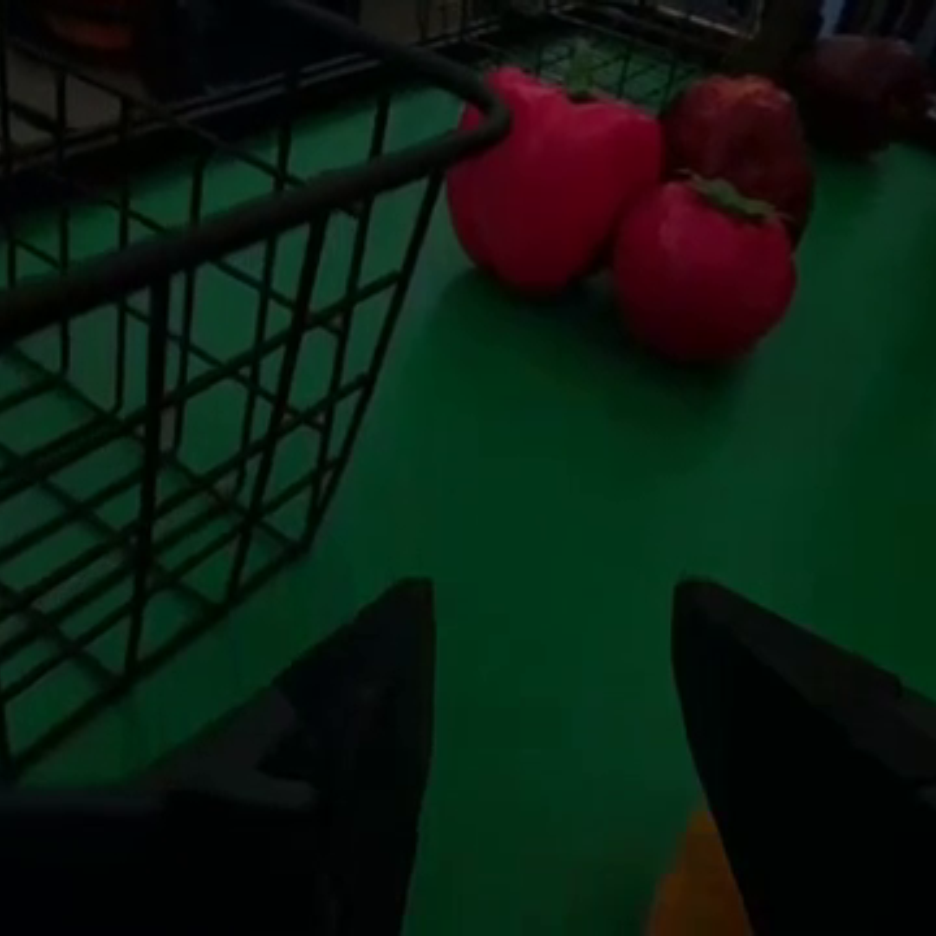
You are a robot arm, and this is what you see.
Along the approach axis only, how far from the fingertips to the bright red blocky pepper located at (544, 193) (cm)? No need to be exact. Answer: 22cm
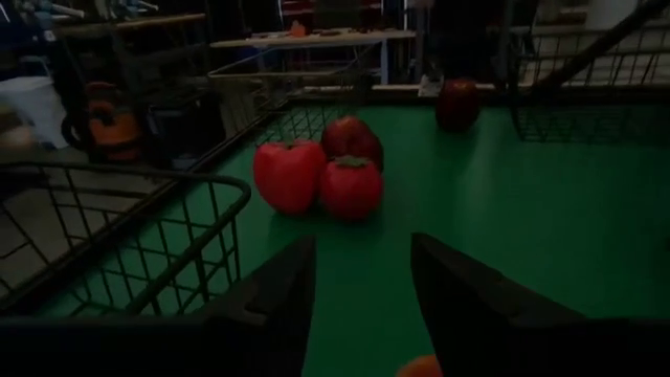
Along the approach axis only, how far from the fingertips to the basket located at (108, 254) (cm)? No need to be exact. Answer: 20cm
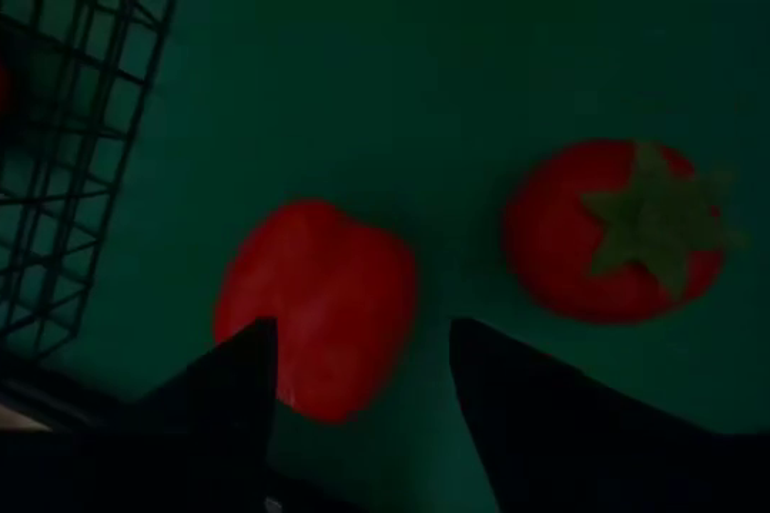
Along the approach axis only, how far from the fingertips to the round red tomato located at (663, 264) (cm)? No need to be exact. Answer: 3cm
